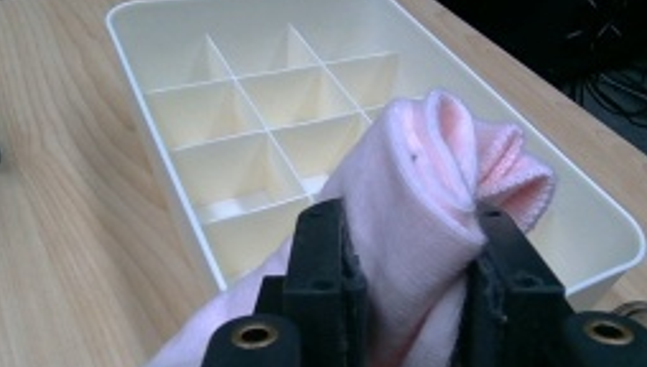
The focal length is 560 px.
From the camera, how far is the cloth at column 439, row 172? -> 8.4 centimetres
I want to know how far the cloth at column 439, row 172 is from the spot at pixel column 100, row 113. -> 36.6 centimetres
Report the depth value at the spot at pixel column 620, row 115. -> 160.2 centimetres
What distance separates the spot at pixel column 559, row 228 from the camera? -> 30.3 centimetres
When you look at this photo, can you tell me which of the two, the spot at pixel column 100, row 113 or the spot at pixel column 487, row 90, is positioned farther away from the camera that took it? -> the spot at pixel column 100, row 113
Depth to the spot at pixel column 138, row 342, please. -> 27.8 centimetres
